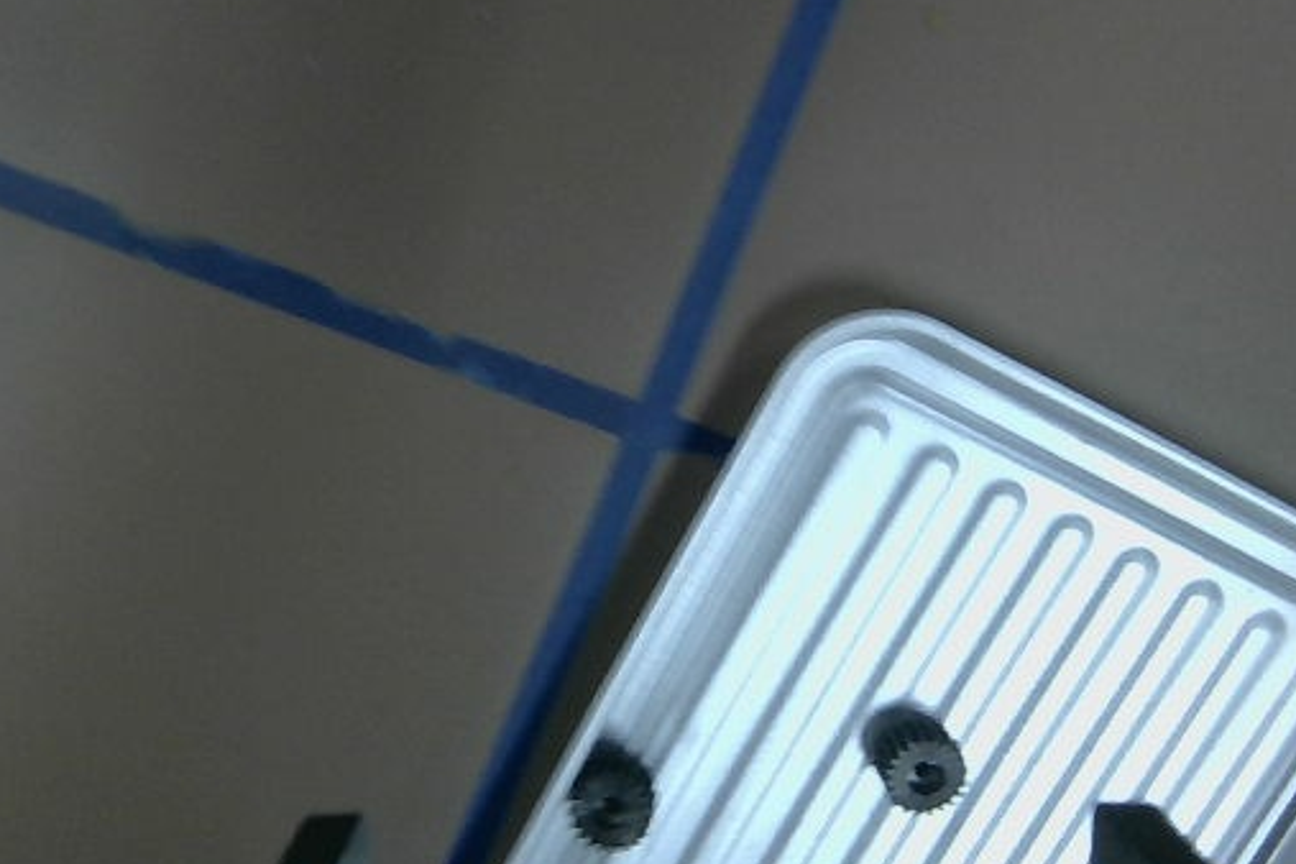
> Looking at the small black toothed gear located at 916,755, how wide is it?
Approx. 20 mm
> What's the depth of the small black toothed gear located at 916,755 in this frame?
Approx. 296 mm
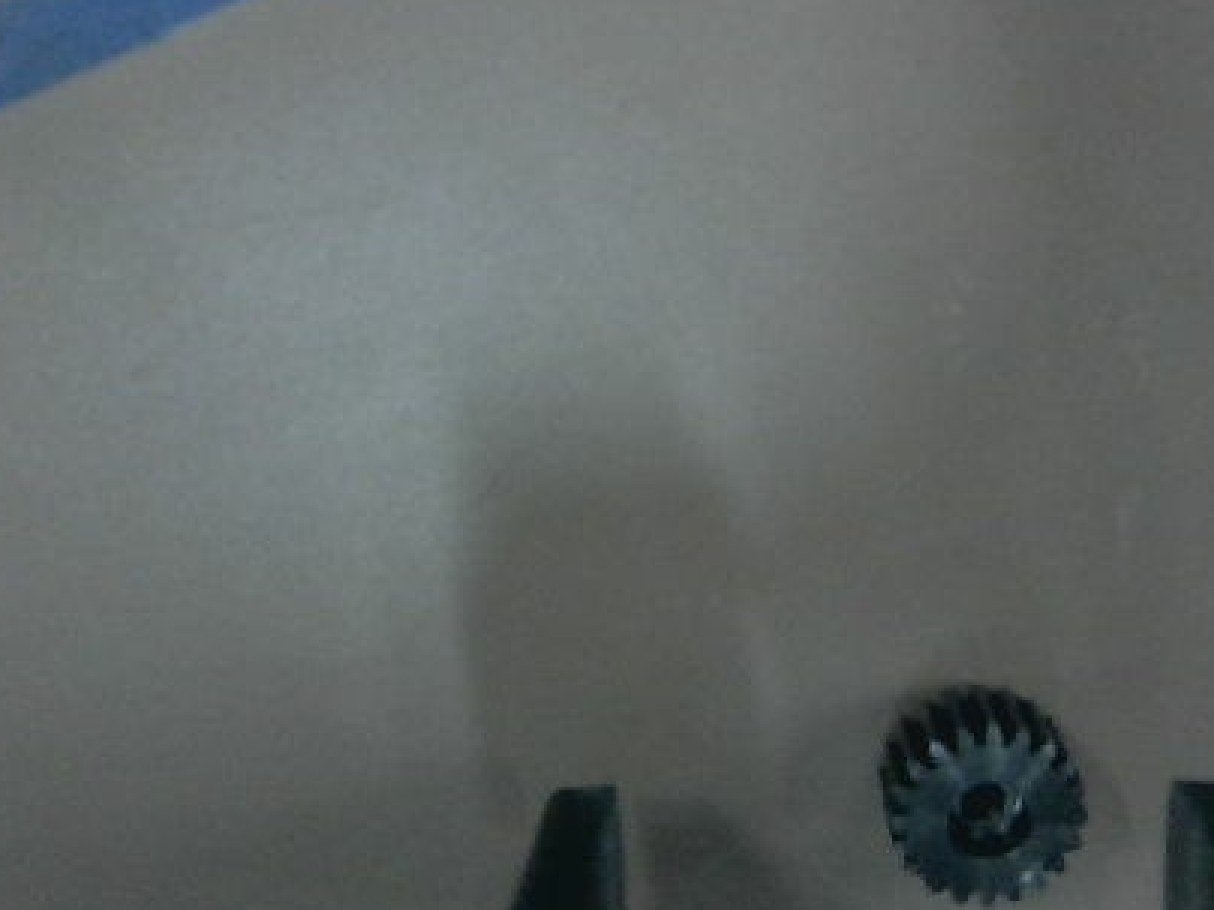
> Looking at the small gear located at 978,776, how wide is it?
Approx. 22 mm
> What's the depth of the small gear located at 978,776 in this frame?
Approx. 159 mm
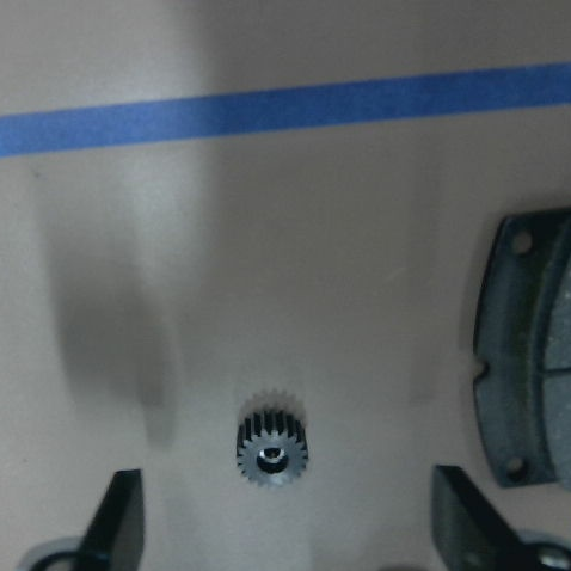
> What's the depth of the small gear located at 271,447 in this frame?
Approx. 164 mm
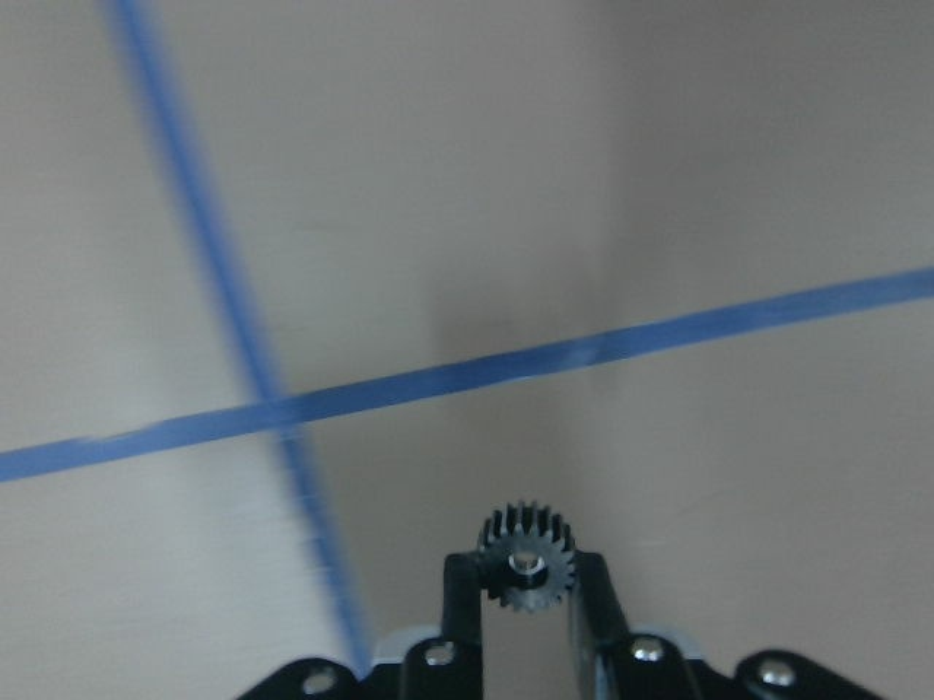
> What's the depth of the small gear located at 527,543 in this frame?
Approx. 147 mm
